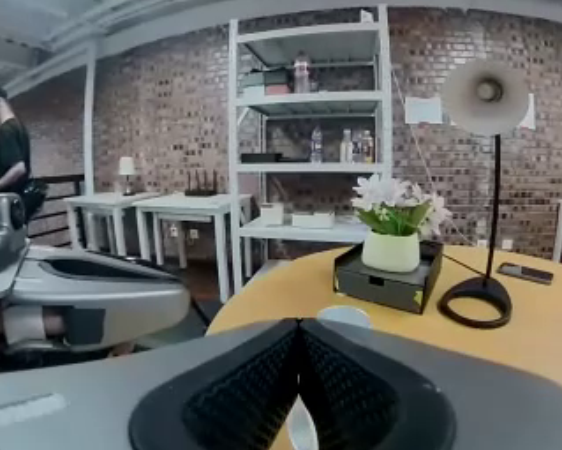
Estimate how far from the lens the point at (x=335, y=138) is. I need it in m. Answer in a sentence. The scene depth at the point at (x=335, y=138) is 1.99 m.
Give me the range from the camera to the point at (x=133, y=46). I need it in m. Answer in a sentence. The camera is separated from the point at (x=133, y=46) by 2.32 m.
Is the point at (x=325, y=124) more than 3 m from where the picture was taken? no
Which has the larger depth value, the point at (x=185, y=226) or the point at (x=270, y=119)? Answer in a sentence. Between the point at (x=185, y=226) and the point at (x=270, y=119), the object deeper in the scene is the point at (x=185, y=226).
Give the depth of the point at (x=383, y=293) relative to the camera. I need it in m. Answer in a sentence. The camera is separated from the point at (x=383, y=293) by 0.51 m.
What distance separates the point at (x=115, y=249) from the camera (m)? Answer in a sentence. The point at (x=115, y=249) sits 2.89 m from the camera.
